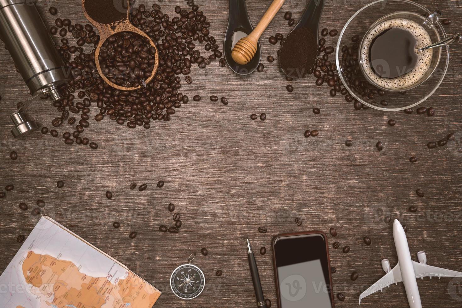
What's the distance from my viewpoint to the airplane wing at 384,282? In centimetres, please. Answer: 39.8 cm.
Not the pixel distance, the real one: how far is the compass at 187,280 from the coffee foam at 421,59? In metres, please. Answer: 0.371 m.
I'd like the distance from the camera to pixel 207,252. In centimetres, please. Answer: 40.3 cm.
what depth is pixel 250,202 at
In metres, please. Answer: 0.410 m.
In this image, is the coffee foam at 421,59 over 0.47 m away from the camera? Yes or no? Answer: No.
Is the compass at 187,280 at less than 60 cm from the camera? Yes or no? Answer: Yes.
